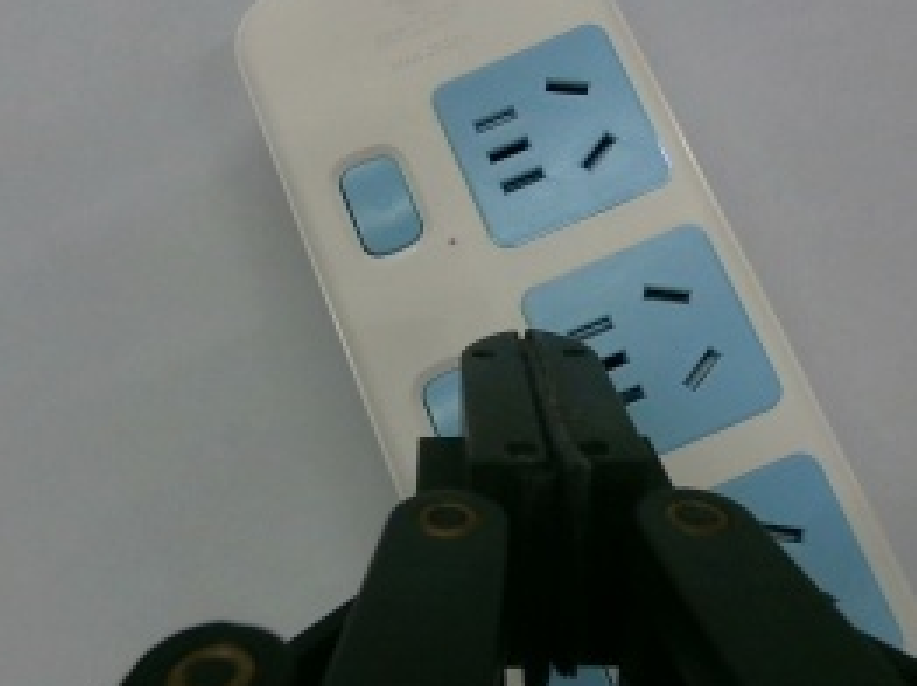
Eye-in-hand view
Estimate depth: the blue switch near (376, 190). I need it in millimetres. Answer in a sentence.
The camera is separated from the blue switch near (376, 190) by 138 millimetres.
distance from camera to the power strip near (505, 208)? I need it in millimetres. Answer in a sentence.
From the viewpoint of this photo, the power strip near (505, 208) is 135 millimetres away.
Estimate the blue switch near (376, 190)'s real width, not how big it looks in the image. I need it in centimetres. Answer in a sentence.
In reality, the blue switch near (376, 190) is 1.1 centimetres wide.
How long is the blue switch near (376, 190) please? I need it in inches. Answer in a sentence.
Measured along its longest side, the blue switch near (376, 190) is about 0.7 inches.
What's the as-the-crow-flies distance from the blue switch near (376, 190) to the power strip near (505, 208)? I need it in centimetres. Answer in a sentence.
The actual distance between the blue switch near (376, 190) and the power strip near (505, 208) is close to 2.4 centimetres.
